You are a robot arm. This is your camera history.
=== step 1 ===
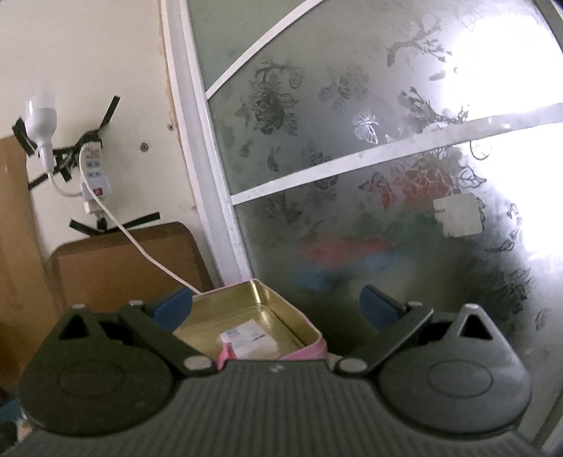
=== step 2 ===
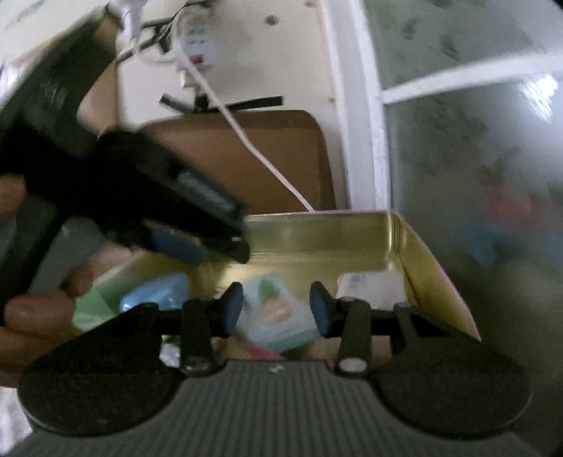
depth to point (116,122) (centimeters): 38.2
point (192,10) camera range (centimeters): 29.8
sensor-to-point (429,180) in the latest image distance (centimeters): 31.9
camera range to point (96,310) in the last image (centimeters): 19.0
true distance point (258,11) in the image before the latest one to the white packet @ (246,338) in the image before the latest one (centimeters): 57.2
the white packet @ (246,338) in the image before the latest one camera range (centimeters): 34.1
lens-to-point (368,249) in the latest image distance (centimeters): 33.4
